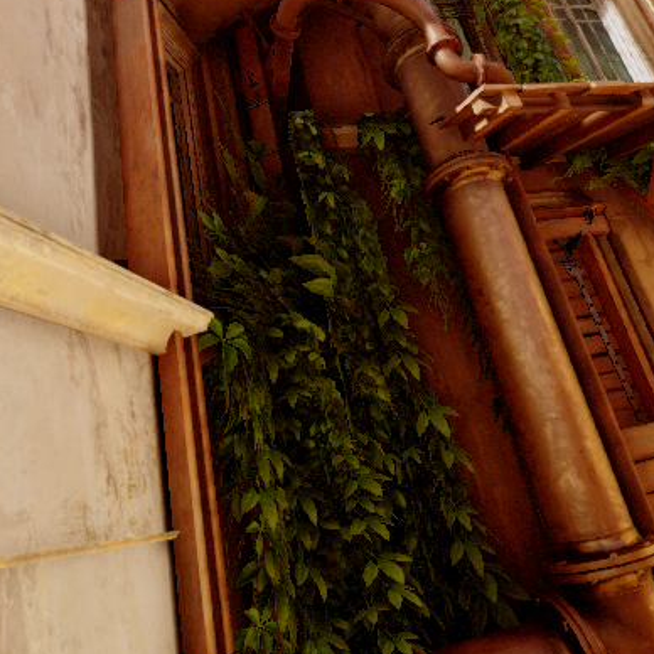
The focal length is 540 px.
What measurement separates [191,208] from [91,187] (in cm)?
210

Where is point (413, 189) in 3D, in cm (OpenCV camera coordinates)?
(72, -113, 430)

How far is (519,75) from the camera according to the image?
5803mm

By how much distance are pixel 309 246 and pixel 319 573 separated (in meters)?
2.71

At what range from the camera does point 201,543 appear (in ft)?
7.00

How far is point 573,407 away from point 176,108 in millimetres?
4137

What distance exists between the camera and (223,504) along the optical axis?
270 cm

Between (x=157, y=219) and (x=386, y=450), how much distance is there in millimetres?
2013

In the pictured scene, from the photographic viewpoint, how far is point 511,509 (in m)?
3.72

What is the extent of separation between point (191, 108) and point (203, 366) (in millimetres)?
3291

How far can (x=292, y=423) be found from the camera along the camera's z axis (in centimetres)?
306

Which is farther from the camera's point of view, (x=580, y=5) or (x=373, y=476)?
(x=580, y=5)

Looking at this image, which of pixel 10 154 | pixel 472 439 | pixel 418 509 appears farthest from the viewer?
pixel 472 439

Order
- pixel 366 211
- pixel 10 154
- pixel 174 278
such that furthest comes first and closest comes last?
pixel 366 211 > pixel 174 278 > pixel 10 154

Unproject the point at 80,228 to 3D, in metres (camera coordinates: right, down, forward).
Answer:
(-1.03, -0.42, 2.34)

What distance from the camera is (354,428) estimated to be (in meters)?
3.53

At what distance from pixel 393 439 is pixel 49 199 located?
2.43 meters

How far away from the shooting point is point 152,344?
2.30m

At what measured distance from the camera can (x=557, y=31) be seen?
623 cm

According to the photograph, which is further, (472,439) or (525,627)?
(472,439)

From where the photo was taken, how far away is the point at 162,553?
206 cm

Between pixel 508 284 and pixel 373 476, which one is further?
pixel 508 284

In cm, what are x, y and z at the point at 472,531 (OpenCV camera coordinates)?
(98, 135, 359)
